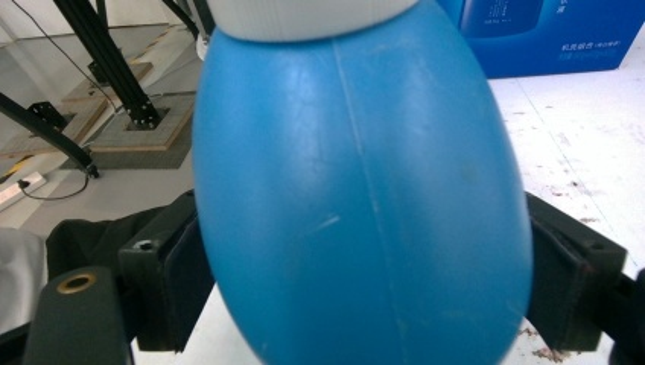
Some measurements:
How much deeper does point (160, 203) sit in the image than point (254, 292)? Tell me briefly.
Close to 117cm.

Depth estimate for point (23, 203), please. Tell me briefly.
132cm, roughly.

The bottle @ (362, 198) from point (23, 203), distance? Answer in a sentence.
It's about 176cm.

